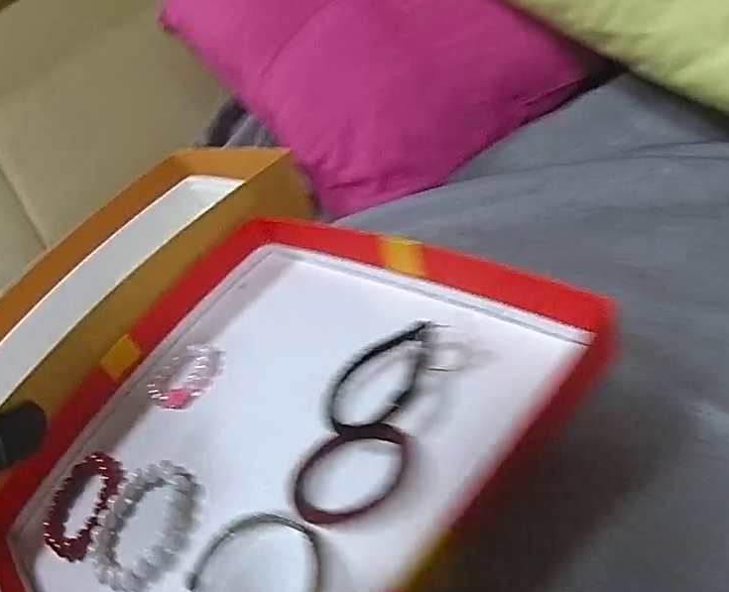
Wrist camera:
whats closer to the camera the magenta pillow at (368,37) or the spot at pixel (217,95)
magenta pillow at (368,37)

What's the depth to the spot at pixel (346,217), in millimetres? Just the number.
410

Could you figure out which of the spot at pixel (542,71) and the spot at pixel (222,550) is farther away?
spot at pixel (542,71)

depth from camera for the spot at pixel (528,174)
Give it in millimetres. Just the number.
386

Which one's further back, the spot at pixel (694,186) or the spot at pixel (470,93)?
spot at pixel (470,93)

